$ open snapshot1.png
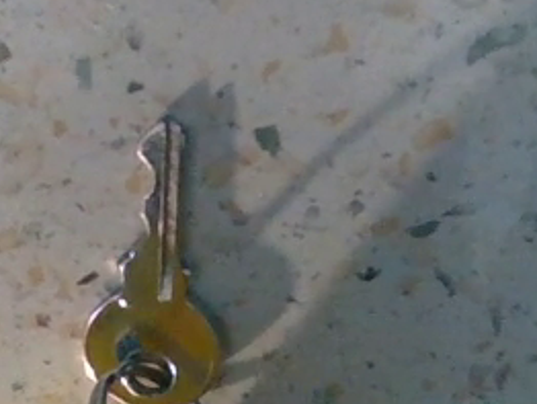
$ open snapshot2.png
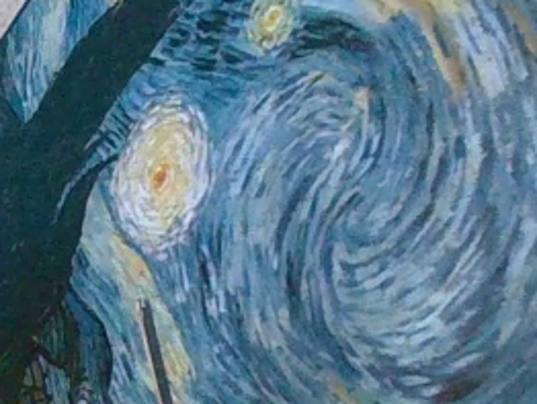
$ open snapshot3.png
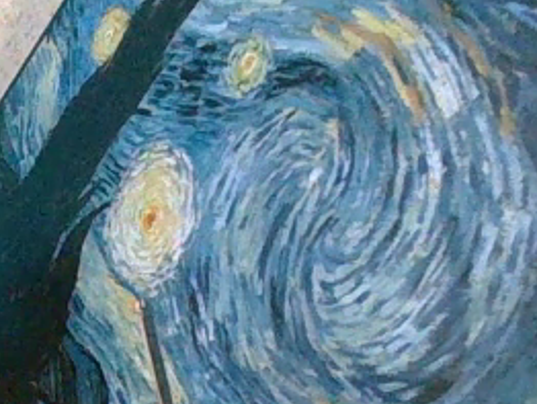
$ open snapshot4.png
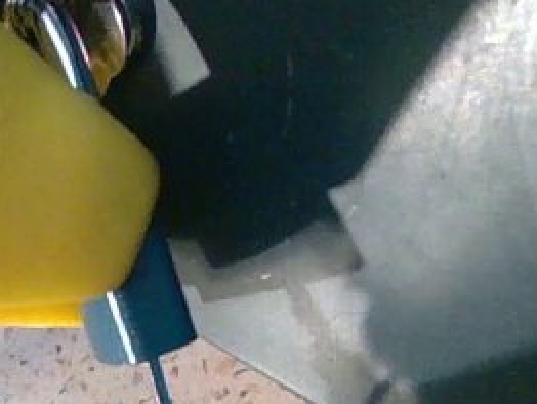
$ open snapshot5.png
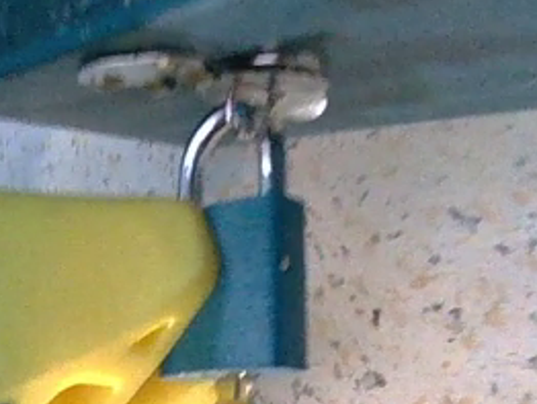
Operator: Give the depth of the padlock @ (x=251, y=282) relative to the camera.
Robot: 0.108 m
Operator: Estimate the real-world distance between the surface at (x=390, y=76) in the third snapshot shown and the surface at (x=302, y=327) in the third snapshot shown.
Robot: 0.032 m
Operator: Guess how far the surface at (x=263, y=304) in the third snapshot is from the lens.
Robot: 0.105 m
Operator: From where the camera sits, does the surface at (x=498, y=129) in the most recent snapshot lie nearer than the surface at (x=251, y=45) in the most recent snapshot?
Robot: No
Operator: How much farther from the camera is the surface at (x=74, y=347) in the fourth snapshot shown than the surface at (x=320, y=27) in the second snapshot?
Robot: 0.095 m
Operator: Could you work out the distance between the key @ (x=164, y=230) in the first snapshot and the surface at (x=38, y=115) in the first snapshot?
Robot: 0.016 m
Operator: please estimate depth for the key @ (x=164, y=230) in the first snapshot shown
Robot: 0.077 m
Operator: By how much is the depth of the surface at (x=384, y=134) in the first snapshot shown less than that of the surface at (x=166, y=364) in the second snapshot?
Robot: 0.040 m
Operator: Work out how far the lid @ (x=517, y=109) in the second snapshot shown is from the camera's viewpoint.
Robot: 0.085 m
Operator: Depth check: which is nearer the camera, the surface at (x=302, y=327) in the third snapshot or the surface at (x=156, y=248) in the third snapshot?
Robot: The surface at (x=302, y=327) in the third snapshot
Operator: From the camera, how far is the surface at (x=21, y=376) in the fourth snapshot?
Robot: 0.203 m
